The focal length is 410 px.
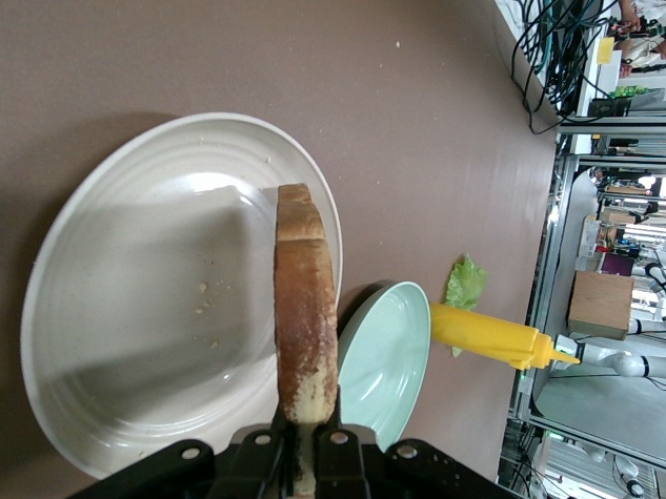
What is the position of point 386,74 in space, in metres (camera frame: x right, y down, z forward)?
(0.049, -0.159, 0.369)

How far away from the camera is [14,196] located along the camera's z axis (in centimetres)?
15.9

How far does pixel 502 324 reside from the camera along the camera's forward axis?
49.2cm

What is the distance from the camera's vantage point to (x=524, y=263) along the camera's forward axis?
3.640ft

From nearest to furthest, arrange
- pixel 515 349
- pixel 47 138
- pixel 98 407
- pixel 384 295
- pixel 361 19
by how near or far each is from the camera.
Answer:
pixel 47 138, pixel 98 407, pixel 361 19, pixel 384 295, pixel 515 349

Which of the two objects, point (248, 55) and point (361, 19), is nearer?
point (248, 55)

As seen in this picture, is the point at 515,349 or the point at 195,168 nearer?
the point at 195,168

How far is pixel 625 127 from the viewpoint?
1.076 metres

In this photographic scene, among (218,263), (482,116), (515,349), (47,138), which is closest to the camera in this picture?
(47,138)

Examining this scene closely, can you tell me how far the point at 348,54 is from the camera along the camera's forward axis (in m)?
0.319

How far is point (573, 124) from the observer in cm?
116.2

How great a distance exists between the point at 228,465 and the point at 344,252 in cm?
26.1

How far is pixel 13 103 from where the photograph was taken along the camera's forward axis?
155mm

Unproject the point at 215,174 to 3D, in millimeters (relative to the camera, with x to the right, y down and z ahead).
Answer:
(-65, -41, 224)

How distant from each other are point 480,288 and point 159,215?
596mm

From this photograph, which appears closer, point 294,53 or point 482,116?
point 294,53

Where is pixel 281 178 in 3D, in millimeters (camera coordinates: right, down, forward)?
(-33, -46, 262)

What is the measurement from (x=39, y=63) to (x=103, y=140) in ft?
0.115

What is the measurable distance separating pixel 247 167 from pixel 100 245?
92mm

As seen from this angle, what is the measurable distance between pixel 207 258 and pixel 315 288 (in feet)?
0.416

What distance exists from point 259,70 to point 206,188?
0.276ft

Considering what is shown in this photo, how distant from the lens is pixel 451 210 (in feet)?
1.863

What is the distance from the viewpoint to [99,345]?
0.186 m
